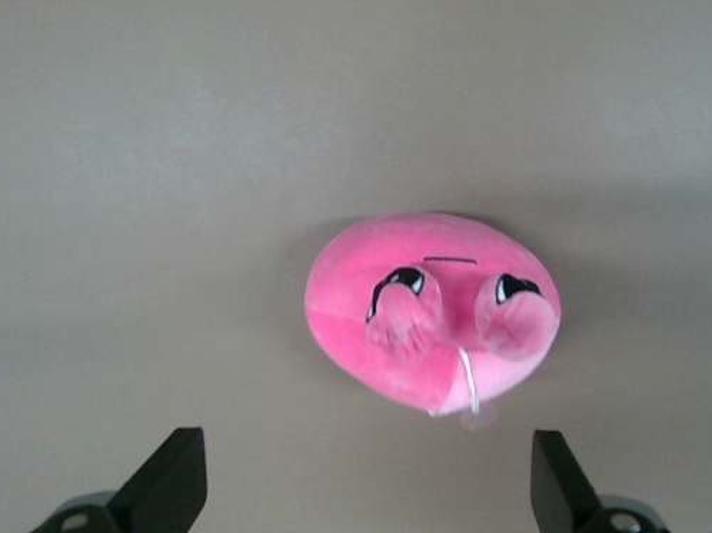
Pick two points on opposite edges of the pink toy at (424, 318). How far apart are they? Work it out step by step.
Real size ≈ 14.1 cm
Edge pixels: (386, 396), (473, 222)
Size in the image = √((473 − 386)² + (396 − 222)²) = 195 px
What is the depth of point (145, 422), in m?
0.513
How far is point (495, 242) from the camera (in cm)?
38.9
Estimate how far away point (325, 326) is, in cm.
39.8
